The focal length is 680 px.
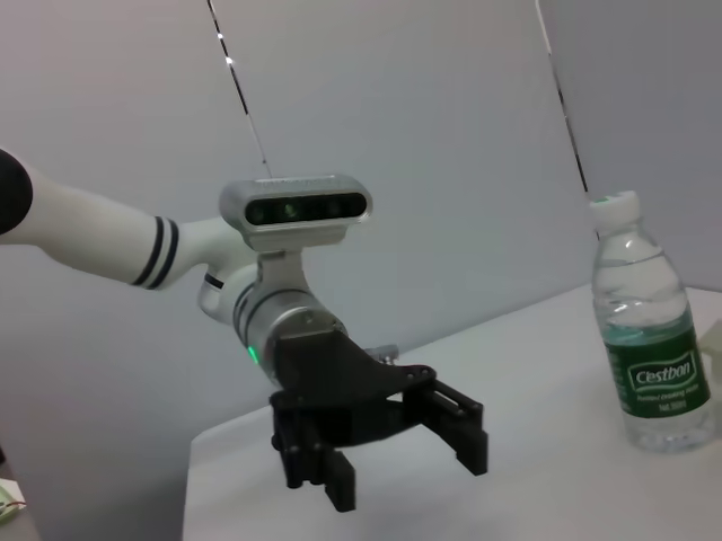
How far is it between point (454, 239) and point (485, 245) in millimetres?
46

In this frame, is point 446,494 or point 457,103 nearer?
point 446,494

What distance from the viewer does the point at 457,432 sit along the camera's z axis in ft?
1.25

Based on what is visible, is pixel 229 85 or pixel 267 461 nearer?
pixel 267 461

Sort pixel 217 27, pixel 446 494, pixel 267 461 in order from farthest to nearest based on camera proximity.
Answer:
pixel 217 27
pixel 267 461
pixel 446 494

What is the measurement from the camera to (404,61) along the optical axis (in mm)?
882

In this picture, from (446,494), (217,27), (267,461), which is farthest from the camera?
(217,27)

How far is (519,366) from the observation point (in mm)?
738

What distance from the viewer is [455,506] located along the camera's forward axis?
0.50m

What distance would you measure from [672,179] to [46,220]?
25.45 inches

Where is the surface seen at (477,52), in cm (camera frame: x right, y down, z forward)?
(14.3, -28.9, 90.1)

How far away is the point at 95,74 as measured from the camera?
0.81 m

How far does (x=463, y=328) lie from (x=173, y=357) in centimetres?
38.5

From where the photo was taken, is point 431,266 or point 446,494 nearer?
point 446,494

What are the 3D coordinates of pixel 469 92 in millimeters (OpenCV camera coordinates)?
(134, -237, 905)

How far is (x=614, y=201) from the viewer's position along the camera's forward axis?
1.496 ft

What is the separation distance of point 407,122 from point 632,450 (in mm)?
527

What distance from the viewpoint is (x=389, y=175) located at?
2.940 ft

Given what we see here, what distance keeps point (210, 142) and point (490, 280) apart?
412 millimetres

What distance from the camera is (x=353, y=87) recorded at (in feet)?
2.87

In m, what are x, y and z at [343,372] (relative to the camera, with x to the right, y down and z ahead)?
(-0.015, 0.058, 0.395)

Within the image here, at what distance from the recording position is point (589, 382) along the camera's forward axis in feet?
2.11

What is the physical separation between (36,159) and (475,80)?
21.72 inches
